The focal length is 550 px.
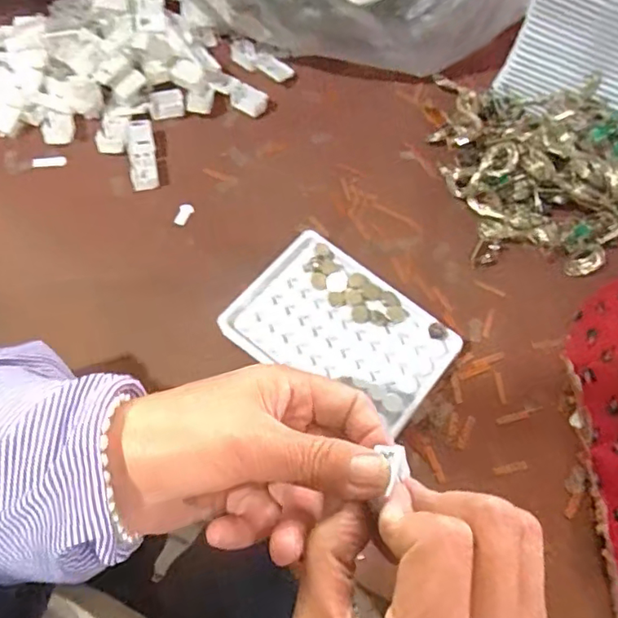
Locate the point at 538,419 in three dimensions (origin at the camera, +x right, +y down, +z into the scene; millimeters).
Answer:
(146, 70, 351)

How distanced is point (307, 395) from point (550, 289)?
0.221m

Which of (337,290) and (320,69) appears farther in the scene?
(320,69)

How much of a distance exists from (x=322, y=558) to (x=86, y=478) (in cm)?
9.6

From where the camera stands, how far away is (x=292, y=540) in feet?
0.704

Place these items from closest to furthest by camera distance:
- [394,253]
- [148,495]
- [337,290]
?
[148,495], [337,290], [394,253]

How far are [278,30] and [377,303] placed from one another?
0.236m

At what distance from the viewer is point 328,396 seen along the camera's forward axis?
0.871ft

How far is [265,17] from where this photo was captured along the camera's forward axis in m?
0.408

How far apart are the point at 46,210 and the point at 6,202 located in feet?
0.100

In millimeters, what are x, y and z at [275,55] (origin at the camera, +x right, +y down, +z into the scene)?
(-29, -218, 473)

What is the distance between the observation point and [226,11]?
41.5cm

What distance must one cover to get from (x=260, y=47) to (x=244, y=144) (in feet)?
0.337

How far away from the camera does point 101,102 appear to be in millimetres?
430

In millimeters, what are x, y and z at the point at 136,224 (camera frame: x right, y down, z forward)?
(-125, -61, 399)

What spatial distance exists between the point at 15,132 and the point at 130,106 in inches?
3.50

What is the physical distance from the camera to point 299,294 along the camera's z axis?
365 mm

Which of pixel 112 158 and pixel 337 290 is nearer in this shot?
pixel 337 290

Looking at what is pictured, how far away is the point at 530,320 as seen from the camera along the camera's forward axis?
380mm

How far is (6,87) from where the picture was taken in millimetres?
426

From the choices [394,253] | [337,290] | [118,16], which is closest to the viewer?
[337,290]

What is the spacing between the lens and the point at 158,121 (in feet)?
1.429
